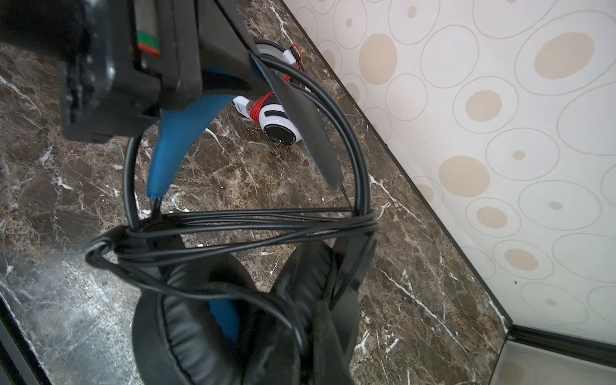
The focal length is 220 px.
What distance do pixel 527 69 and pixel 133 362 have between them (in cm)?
73.2

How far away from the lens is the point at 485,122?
1.409ft

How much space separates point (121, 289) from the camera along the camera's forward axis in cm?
31.8

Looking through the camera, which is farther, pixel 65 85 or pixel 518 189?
pixel 518 189

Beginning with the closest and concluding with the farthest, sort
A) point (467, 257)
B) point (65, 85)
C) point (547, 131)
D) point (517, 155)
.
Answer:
point (65, 85), point (547, 131), point (517, 155), point (467, 257)

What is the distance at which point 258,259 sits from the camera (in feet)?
1.293

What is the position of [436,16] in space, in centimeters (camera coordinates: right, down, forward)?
(24.4, -30.7, 40.7)

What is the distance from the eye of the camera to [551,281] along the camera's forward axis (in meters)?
0.476

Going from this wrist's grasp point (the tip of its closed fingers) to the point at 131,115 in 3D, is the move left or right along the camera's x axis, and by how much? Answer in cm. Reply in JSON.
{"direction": "left", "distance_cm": 6.3}

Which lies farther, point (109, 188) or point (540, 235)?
point (540, 235)

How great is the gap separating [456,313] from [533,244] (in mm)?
218

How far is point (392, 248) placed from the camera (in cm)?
50.1

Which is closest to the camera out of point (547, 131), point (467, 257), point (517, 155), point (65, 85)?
point (65, 85)

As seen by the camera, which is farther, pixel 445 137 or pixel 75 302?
pixel 445 137

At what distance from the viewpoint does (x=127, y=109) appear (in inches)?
2.91

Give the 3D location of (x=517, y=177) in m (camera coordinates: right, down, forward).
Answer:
(0.422, -0.024, 0.433)

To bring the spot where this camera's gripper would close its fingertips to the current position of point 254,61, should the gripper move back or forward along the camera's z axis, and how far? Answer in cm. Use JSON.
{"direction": "forward", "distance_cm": 3.1}

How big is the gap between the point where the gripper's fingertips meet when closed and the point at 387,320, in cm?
43.9

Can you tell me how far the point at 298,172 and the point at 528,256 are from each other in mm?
548

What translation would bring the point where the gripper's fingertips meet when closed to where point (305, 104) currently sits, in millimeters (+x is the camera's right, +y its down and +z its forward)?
(-1, -104, 50)

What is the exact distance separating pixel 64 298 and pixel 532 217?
81.9 cm

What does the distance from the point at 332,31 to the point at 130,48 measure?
2.082ft

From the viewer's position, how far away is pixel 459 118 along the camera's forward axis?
462mm

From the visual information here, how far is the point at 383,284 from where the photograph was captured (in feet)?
1.531

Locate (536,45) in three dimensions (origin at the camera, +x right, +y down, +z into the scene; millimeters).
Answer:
(355, -210, 334)

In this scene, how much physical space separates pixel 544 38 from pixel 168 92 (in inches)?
20.10

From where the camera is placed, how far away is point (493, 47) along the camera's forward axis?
1.218ft
